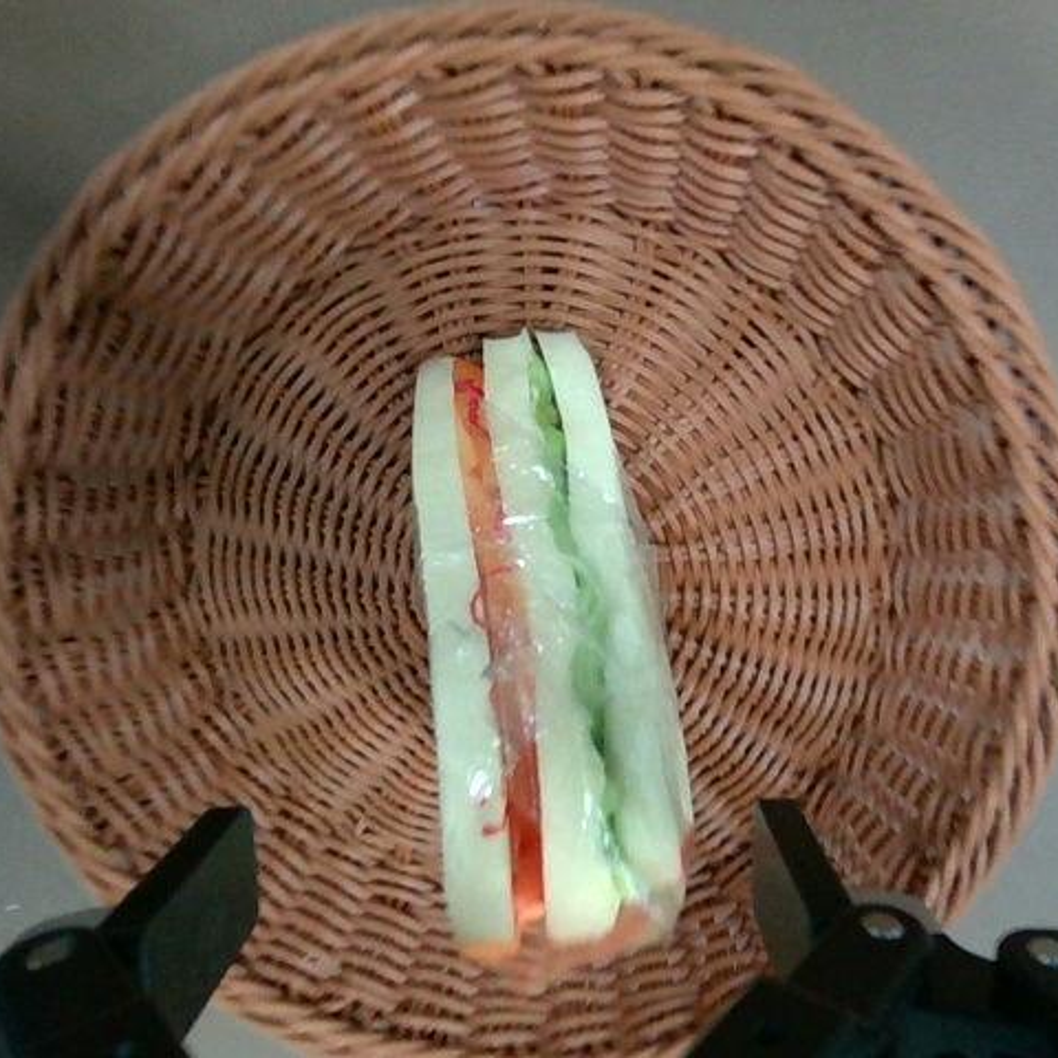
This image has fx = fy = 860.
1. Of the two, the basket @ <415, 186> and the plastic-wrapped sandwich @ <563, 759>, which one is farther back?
the basket
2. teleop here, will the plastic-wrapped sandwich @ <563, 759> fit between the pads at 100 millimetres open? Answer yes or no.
yes
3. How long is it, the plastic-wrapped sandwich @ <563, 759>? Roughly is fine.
6 inches
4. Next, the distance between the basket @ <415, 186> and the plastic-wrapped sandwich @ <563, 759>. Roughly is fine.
6 inches
